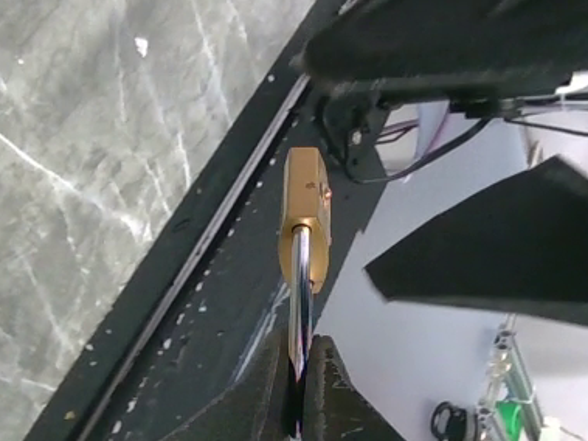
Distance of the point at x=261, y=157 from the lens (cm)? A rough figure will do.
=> 41
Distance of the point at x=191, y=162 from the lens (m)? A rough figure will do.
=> 0.36
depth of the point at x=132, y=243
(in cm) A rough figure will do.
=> 32
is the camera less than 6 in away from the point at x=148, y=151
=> Nope.
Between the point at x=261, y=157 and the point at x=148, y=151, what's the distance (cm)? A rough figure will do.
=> 10
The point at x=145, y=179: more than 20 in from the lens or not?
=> Nope.
